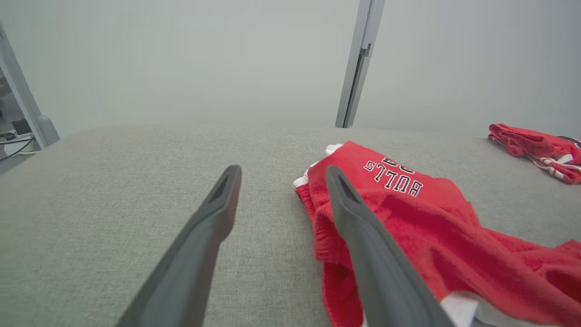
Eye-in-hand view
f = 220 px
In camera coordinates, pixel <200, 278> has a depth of 6.1 centimeters.
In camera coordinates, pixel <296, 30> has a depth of 62.8 centimeters.
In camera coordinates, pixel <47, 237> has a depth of 20.0 centimeters.
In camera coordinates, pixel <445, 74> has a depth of 71.7 centimeters.
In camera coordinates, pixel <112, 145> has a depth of 35.9 centimeters.
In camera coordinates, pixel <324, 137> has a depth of 41.2 centimeters.
